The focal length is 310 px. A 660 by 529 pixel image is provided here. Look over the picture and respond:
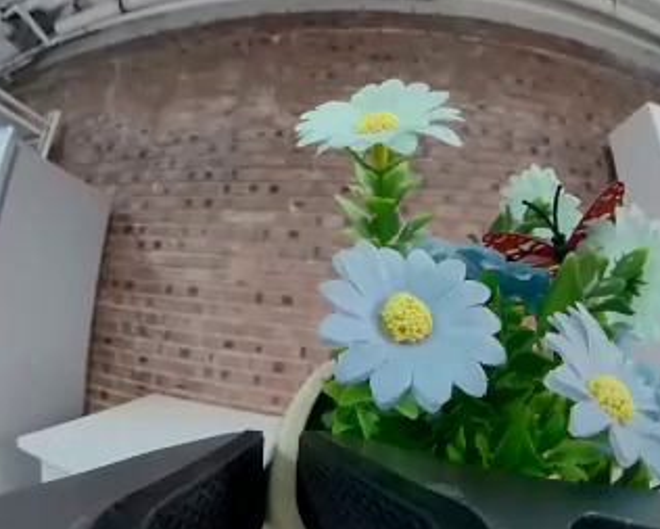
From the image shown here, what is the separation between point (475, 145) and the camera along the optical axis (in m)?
1.17

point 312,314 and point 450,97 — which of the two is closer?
point 312,314

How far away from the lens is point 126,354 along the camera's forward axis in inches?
41.42

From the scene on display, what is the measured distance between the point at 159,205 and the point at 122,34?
119.9 centimetres

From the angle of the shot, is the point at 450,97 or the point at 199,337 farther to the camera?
the point at 450,97

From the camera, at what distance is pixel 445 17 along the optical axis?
4.211 feet

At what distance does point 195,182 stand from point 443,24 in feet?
4.39

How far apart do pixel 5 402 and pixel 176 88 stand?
1.42 metres

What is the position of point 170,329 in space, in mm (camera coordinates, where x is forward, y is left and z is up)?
(1070, 593, -244)

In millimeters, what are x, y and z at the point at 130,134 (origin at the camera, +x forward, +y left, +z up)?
(1213, 887, 612)

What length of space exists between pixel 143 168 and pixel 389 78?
3.623ft

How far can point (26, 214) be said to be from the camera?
674 mm

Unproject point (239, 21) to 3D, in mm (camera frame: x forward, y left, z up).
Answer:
(1307, 399, 1204)

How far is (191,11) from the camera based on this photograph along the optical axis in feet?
4.21

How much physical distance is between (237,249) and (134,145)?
72.2cm

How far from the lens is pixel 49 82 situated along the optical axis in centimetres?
131.4

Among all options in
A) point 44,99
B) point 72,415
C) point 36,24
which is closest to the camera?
point 72,415

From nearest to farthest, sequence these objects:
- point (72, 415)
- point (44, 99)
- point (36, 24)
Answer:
point (72, 415) < point (36, 24) < point (44, 99)

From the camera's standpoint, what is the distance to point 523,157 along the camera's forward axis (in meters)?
1.16

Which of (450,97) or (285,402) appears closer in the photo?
(285,402)

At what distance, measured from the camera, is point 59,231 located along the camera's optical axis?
0.82 meters

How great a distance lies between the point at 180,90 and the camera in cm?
124.4

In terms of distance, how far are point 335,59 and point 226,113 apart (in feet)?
1.71
